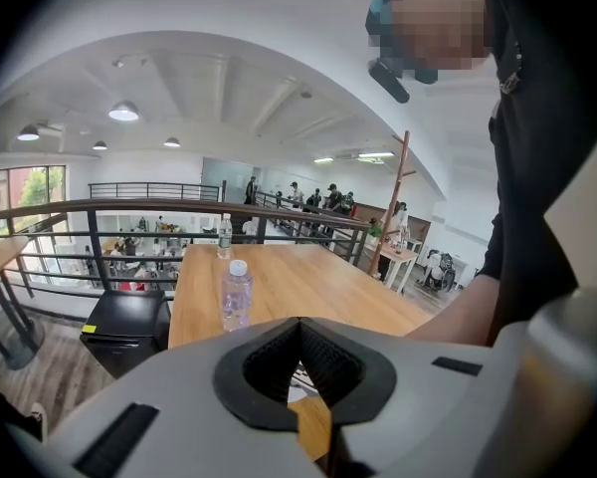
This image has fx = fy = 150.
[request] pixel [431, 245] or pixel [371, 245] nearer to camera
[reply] Pixel [371, 245].
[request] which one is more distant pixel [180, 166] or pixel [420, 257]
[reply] Pixel [180, 166] is farther.
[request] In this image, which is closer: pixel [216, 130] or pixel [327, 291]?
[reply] The closer one is pixel [327, 291].
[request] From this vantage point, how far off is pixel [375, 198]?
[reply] 4.9 meters or so.
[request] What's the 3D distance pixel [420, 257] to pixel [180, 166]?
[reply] Roughly 8.8 meters in a straight line.
